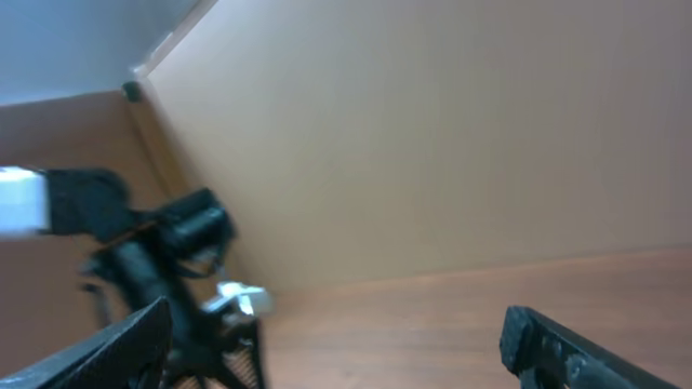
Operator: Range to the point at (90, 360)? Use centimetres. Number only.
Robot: 6.4
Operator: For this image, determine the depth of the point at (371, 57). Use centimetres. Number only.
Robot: 65.1
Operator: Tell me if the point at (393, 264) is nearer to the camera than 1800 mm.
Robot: Yes
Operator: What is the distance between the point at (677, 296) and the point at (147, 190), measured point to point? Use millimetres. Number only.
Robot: 1137
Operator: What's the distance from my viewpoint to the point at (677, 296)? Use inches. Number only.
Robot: 16.1
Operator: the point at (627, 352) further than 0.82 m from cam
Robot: No
